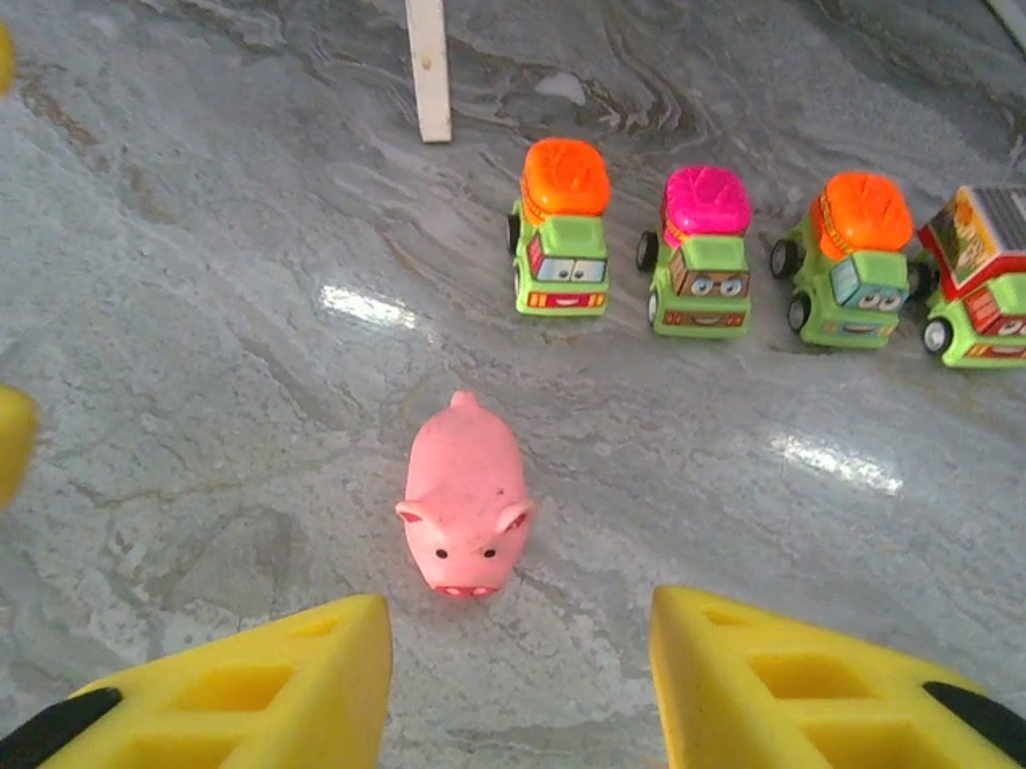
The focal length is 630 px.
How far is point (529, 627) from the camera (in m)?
0.16
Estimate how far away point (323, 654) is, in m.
0.07
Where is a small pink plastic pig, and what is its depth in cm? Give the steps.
Pixel: (468, 511)
Endpoints: (444, 593), (490, 412)
Apparent size = sqrt((490 - 444)^2 + (593 - 412)^2) = 187 px
True size ≈ 4.7 cm
Depth = focal length * true size / apparent size = 630 * 4.7 / 187 = 15.8 cm
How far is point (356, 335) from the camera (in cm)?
20.0
